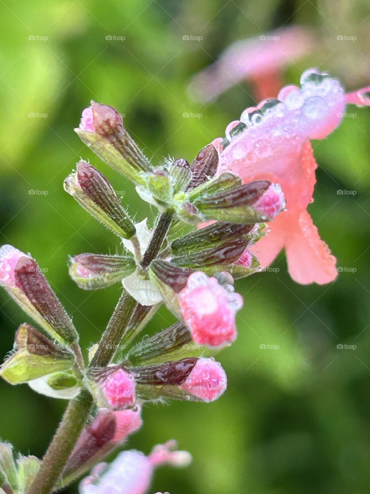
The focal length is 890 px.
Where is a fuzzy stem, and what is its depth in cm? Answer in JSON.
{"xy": [114, 330], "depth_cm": 9.1}
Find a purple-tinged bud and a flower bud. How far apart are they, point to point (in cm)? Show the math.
Purple-tinged bud: at (43, 300), depth ≈ 9.4 cm
Flower bud: at (181, 379), depth ≈ 8.9 cm
Gap in the image plane ≈ 1.6 cm
Depth gap = 9.4 - 8.9 = 0.5 cm
Straight-line distance = sqrt(gap in the image plane^2 + depth gap^2) = sqrt(1.6^2 + 0.5^2) = 1.7 cm
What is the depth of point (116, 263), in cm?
9.1
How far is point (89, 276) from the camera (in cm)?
8.9
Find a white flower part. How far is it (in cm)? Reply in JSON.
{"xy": [51, 392], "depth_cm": 9.4}
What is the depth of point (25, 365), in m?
0.09
